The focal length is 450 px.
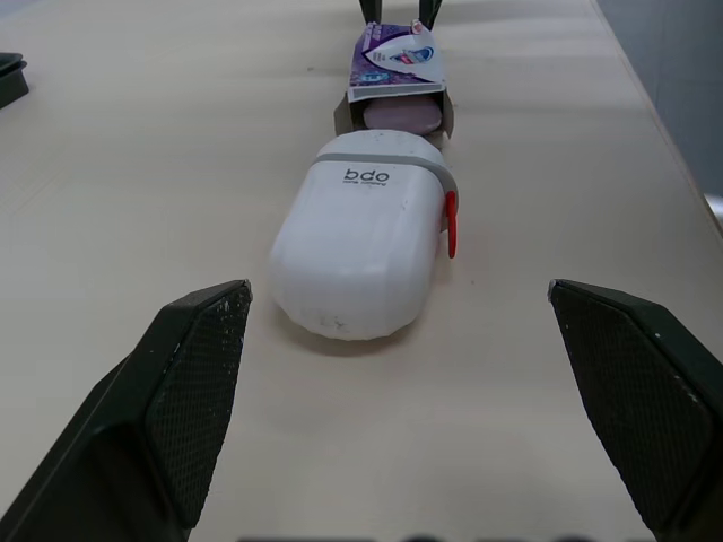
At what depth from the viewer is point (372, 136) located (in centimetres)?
20.7

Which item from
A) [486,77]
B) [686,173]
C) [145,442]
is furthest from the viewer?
[486,77]

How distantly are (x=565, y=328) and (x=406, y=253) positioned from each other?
0.237 feet

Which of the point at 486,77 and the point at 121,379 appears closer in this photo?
the point at 121,379

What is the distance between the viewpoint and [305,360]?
168mm

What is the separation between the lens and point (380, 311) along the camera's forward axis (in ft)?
0.504

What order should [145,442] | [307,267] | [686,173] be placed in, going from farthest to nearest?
[686,173], [307,267], [145,442]

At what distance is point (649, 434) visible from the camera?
68 mm

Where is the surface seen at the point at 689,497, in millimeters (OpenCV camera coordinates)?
(46, 31, 61)

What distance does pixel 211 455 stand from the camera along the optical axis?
0.252 ft

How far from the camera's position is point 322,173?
192 millimetres

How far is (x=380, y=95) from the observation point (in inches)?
10.19

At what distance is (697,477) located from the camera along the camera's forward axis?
6.0cm

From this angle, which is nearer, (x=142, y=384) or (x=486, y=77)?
(x=142, y=384)

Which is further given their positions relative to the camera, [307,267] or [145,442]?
[307,267]

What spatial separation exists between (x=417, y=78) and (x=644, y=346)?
0.232 m

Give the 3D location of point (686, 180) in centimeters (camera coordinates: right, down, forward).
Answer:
(17.1, -5.0, 23.1)

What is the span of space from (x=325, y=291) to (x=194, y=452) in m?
0.089

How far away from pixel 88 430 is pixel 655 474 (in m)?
0.081

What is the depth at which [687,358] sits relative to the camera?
6.4 centimetres

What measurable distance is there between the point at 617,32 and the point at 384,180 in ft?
1.087

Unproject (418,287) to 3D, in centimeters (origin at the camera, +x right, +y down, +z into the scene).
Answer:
(1.9, 0.5, 15.8)

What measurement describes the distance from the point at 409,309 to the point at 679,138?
0.218 meters
